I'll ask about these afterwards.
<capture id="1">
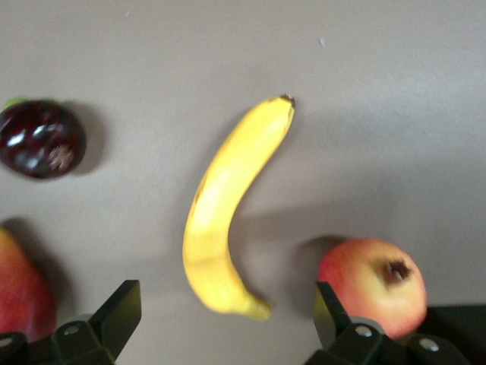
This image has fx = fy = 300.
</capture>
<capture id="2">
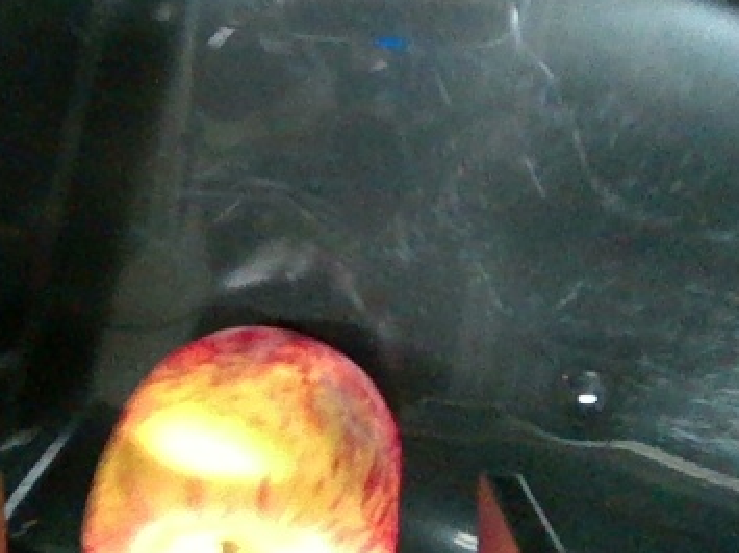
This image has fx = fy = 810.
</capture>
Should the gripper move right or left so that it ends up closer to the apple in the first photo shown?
Right.

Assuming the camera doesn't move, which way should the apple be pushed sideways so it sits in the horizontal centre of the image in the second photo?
Right.

